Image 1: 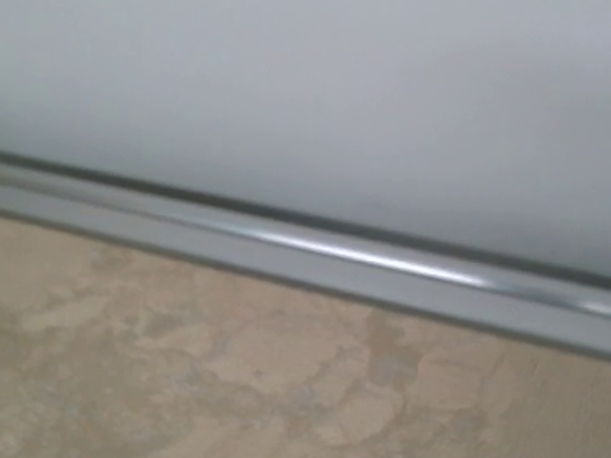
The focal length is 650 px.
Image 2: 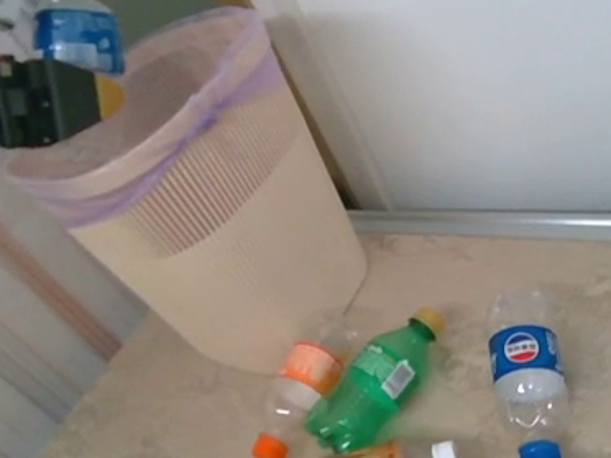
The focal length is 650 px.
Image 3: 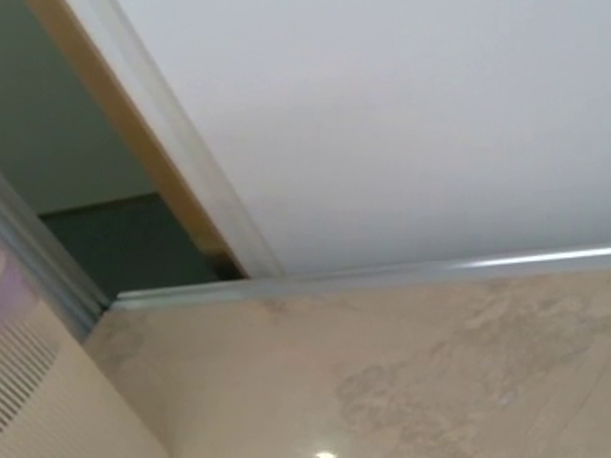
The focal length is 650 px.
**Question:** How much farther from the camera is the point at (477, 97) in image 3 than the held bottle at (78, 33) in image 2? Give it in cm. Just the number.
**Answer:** 14.6

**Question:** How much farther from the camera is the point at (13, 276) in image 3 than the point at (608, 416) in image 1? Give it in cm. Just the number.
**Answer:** 24.9

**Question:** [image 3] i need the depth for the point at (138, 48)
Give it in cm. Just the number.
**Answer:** 78.0

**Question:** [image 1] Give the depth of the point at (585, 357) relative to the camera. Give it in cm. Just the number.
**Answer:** 30.6

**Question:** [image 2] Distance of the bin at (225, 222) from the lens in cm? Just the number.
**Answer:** 58.0

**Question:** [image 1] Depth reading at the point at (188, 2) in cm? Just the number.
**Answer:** 37.8

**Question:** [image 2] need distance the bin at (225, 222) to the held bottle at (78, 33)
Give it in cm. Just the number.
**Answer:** 18.9

